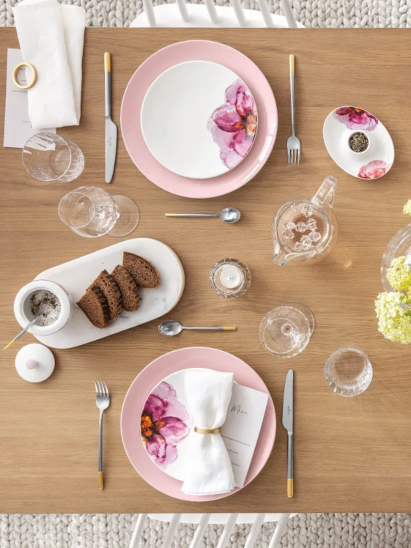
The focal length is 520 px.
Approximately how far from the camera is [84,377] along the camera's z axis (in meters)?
1.11

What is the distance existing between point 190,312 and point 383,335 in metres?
0.41

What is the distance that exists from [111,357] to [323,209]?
21.5 inches

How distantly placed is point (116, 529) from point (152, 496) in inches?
39.1

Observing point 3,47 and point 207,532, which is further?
point 207,532

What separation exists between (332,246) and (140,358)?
472mm

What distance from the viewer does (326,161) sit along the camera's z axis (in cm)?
111

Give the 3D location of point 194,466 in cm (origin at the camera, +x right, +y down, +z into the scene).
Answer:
(-2, 39, 104)

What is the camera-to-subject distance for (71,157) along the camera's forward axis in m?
1.13

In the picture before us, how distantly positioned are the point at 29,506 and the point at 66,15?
1.07 meters

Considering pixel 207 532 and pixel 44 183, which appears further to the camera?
pixel 207 532

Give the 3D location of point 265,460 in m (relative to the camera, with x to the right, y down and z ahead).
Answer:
(0.12, 0.38, 1.06)

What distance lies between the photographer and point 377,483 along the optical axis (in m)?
1.07

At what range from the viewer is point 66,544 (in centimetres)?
195

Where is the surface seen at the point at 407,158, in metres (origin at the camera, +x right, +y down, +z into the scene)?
(0.43, -0.25, 1.11)

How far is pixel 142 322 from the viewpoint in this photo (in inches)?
43.3

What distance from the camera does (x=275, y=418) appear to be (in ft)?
3.51

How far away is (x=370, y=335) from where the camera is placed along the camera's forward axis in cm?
109

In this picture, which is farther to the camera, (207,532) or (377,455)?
(207,532)

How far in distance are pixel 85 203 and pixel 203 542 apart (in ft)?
4.60

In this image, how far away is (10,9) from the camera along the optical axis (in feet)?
6.66
